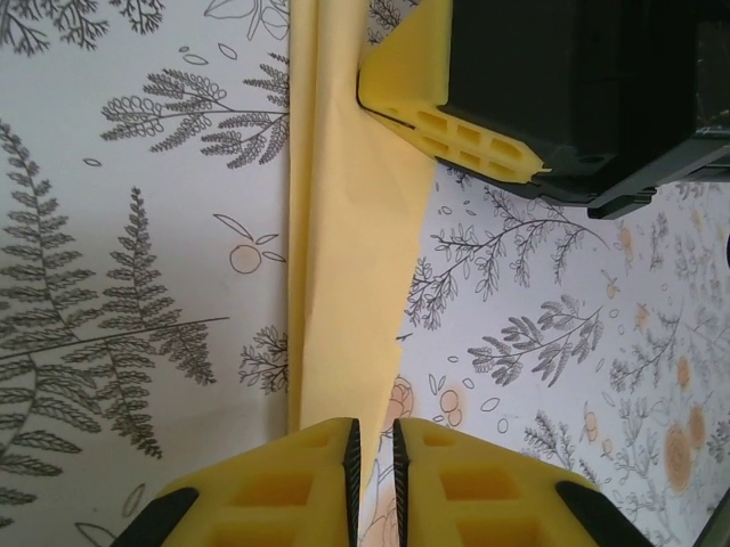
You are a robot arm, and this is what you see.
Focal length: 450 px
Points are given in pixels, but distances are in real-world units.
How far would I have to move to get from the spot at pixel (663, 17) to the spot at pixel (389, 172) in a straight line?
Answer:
0.084 m
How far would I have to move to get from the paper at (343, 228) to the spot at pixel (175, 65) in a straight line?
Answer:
0.062 m
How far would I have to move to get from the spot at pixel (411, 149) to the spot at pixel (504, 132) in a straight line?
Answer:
0.048 m
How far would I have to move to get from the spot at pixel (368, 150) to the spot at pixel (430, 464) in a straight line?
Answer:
0.106 m
